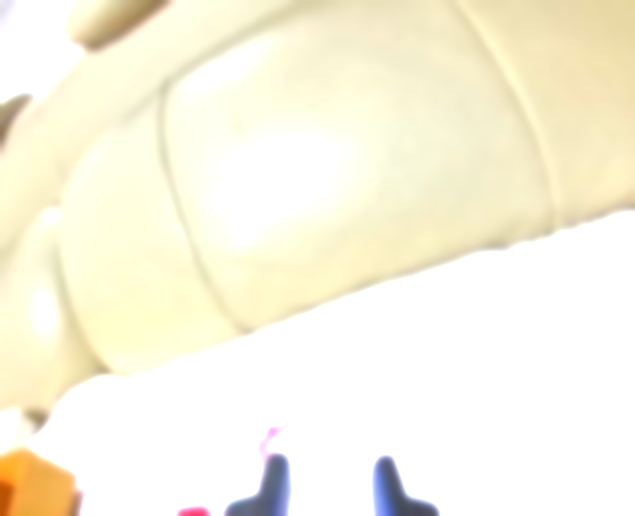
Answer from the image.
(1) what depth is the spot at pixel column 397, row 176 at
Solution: ~294 millimeters
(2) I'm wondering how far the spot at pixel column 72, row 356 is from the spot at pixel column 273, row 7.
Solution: ~475 millimeters
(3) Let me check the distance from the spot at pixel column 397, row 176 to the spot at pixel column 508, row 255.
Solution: ~97 millimeters
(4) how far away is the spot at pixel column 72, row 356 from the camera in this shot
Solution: ~471 millimeters
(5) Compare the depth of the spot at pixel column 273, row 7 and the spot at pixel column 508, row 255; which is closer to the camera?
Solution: The spot at pixel column 508, row 255
